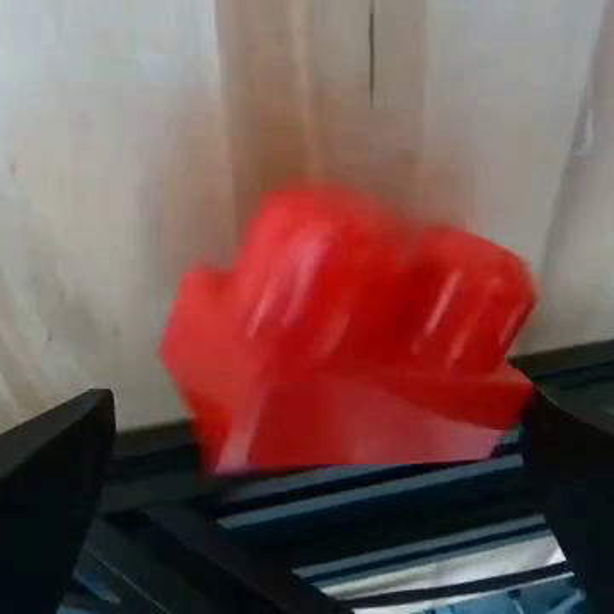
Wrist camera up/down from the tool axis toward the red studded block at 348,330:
up
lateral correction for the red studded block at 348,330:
right 0.3 centimeters
